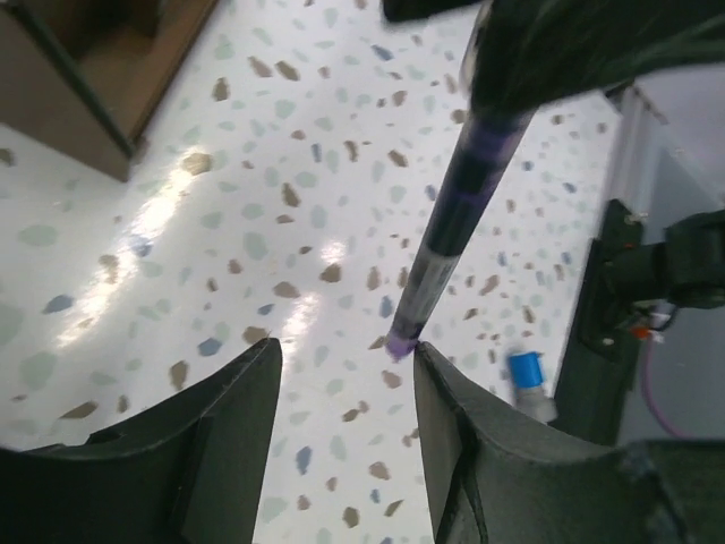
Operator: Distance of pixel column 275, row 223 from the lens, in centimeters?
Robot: Approximately 33.7 cm.
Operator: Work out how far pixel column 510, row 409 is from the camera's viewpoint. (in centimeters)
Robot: Approximately 8.8 cm.
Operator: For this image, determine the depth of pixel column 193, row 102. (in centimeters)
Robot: Approximately 31.8 cm.
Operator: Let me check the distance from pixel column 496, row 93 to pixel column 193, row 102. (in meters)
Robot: Approximately 0.321 m.
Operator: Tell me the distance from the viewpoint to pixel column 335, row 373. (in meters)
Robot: Approximately 0.345 m.
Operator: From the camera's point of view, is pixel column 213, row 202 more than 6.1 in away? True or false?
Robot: True.
